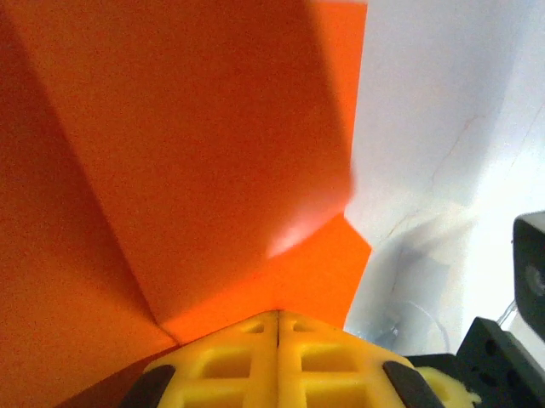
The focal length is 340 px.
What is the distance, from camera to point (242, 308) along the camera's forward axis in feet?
0.264

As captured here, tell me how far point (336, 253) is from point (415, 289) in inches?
3.47

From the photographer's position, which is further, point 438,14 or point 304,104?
point 438,14

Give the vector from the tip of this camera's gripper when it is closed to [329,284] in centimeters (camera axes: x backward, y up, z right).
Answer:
(-1.2, 0.9, 1.6)

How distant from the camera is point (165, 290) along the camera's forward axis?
2.50 inches

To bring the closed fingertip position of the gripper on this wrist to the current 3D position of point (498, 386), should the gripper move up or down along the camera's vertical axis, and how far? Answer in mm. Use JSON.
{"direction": "down", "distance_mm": 35}

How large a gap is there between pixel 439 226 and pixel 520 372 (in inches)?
2.56

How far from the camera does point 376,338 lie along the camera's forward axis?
0.156 meters

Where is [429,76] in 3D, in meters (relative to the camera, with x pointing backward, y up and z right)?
(-0.105, 0.040, 0.050)

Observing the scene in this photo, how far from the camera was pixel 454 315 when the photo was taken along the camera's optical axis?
0.254 meters

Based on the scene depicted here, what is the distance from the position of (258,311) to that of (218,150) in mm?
45

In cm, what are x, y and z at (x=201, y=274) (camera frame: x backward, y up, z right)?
(-6.8, -1.5, -1.5)

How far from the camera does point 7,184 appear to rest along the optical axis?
1.70 inches

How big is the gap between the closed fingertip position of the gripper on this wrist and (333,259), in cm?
2.6

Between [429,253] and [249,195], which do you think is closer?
[249,195]

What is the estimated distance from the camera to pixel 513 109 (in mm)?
176

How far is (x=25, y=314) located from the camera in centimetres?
5.0

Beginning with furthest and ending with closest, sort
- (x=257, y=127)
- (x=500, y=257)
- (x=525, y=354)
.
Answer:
(x=500, y=257) → (x=525, y=354) → (x=257, y=127)

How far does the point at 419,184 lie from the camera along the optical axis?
0.420 feet

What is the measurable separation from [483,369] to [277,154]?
13.3cm

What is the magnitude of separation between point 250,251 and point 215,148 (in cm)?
2.6

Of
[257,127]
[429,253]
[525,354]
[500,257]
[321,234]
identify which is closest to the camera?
[257,127]

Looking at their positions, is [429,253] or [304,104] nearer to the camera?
[304,104]

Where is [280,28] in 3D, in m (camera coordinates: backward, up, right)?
(-0.062, 0.033, 0.001)

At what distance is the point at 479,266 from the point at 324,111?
0.243 meters

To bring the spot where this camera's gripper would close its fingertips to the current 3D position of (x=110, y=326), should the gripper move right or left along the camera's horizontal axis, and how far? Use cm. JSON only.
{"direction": "left", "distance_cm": 3.0}

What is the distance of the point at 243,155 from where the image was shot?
0.215 feet
